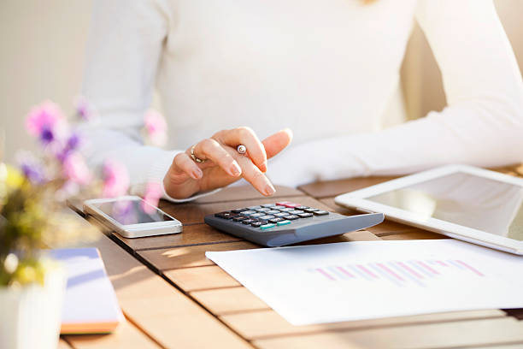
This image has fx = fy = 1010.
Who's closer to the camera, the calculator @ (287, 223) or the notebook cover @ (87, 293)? the notebook cover
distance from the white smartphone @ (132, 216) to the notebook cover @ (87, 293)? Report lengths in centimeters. 23.7 centimeters
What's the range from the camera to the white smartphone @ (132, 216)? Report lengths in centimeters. 104.5 centimeters
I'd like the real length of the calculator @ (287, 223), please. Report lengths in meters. 0.174 meters
